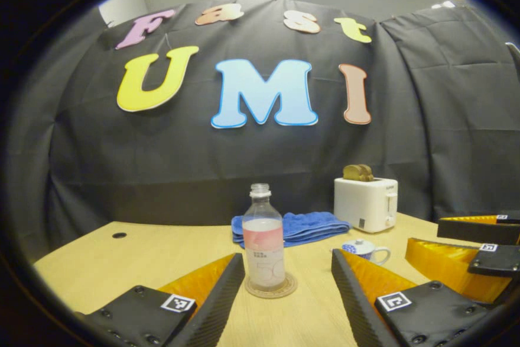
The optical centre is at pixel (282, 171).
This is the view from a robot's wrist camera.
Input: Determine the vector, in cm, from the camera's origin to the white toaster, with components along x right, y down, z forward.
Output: [23.7, 8.6, 50.1]
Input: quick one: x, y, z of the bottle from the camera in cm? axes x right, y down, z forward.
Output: [-3.1, 7.4, 25.2]
